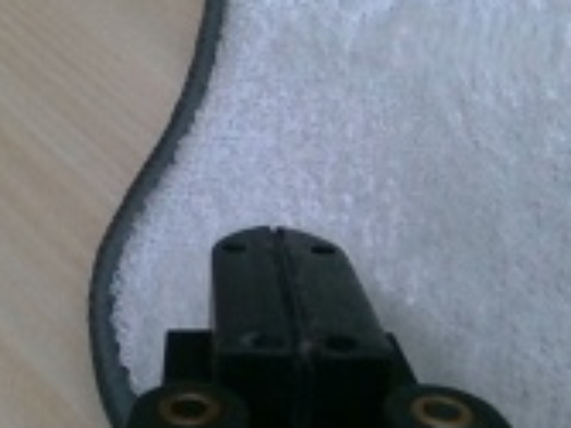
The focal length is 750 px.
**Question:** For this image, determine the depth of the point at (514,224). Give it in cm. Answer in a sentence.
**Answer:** The photo places the point at (514,224) at a depth of 14.2 cm.

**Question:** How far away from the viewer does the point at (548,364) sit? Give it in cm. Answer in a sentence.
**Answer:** In camera coordinates, the point at (548,364) has a depth of 13.1 cm.

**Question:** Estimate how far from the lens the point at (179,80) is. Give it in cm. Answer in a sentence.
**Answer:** The camera is separated from the point at (179,80) by 15.7 cm.

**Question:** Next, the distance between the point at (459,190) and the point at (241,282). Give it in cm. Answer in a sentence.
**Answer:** Going straight from the point at (459,190) to the point at (241,282) covers 6.7 cm.

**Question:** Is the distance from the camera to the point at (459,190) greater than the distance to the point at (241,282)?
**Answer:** Yes.

